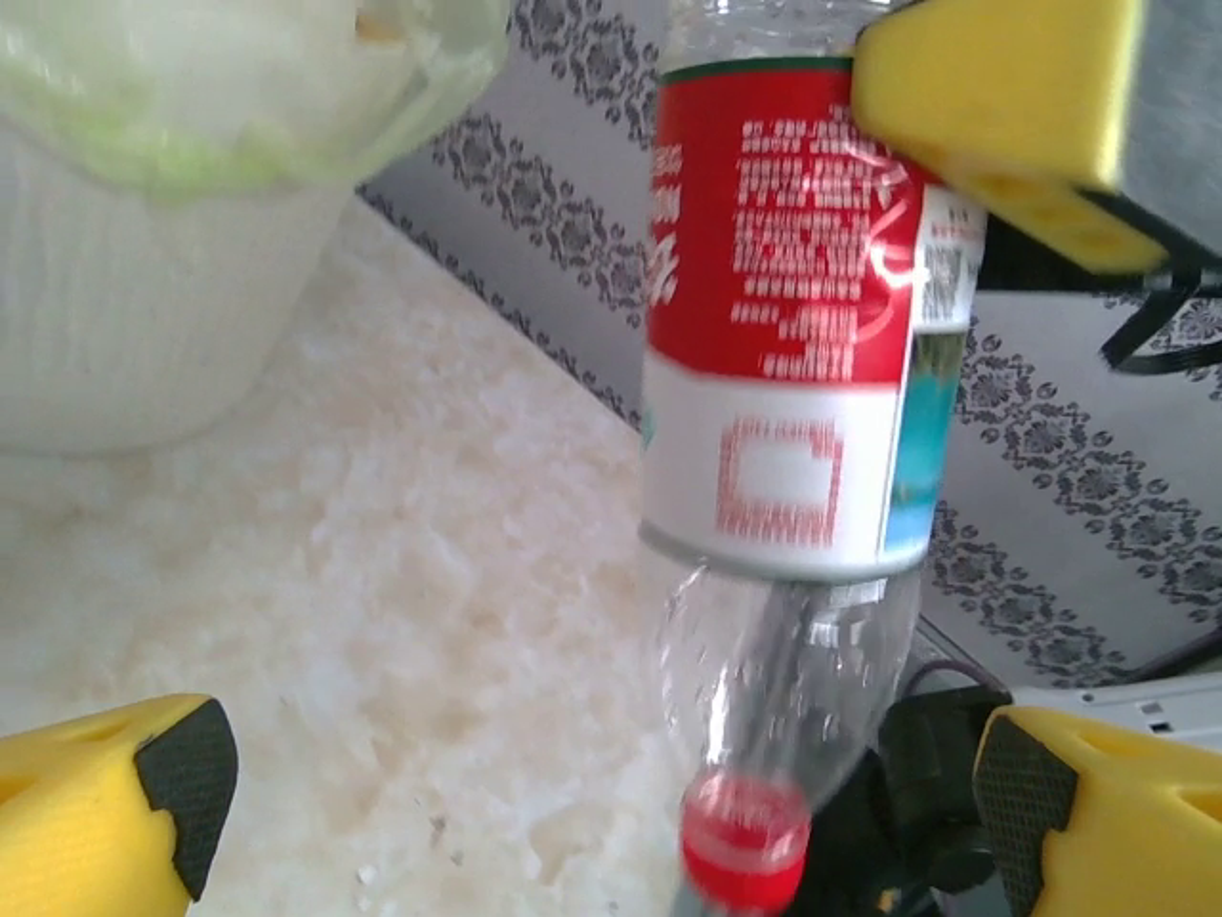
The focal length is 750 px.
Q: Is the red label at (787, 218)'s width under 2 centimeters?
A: no
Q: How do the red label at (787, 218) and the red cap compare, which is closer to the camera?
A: the red label
